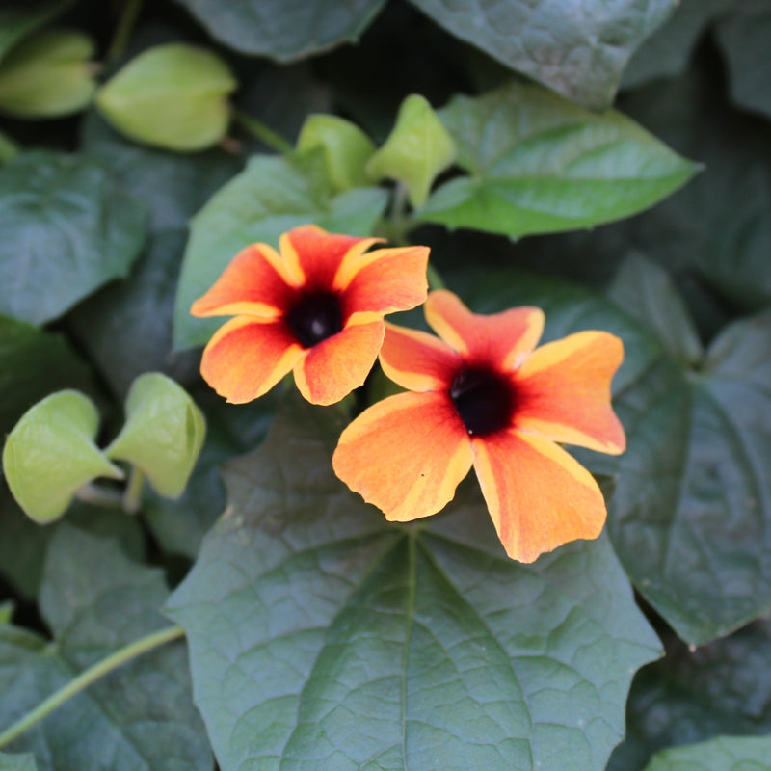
Tell me if the five-petaled flower @ x=489, y=424 is beyond 20 inches from the camera.
a) No
b) Yes
a

Compute the depth of the light green leaf @ x=548, y=166 in camera coordinates.
a) 16.5 inches
b) 9.0 inches
b

The orange petal @ x=405, y=455 is how far from the camera?
a) 4.5 inches
b) 6.8 inches
b

Report the depth value at the point at x=682, y=540.
a) 8.6 inches
b) 16.8 inches
a

If you stretched a string from the five-petaled flower @ x=489, y=424 straight to the orange petal @ x=405, y=455, how long would it be?
a) 1.2 inches
b) 0.7 inches
b

10 inches: is the point at x=339, y=549 farther than that from the camera?
a) No
b) Yes
a

